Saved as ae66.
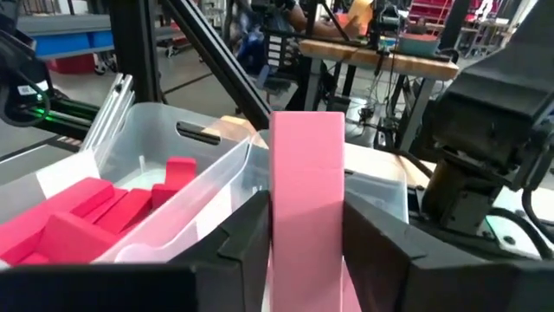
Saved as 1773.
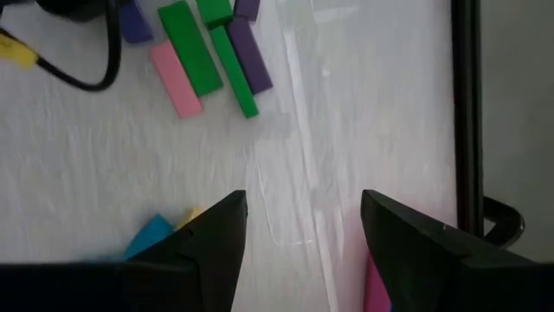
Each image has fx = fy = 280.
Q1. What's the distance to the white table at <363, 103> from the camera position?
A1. 32.4 cm

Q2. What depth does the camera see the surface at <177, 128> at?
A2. 30.5 cm

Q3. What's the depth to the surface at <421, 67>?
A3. 32.4 cm

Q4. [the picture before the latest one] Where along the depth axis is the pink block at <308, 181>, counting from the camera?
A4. 9.3 cm

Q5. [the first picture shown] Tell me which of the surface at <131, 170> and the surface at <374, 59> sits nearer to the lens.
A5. The surface at <131, 170>

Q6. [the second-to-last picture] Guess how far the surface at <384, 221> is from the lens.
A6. 7.8 cm

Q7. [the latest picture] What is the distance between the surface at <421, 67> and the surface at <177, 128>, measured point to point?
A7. 28.6 cm

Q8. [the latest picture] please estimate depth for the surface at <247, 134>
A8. 31.4 cm

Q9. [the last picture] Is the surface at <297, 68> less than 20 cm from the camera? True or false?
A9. False

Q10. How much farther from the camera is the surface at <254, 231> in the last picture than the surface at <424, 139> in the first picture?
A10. 6.6 cm

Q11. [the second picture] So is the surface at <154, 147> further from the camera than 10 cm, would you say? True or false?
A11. True

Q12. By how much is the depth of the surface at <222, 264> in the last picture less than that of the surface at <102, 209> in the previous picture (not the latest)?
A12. 16.5 cm

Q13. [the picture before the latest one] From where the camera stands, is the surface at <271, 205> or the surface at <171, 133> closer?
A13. The surface at <271, 205>

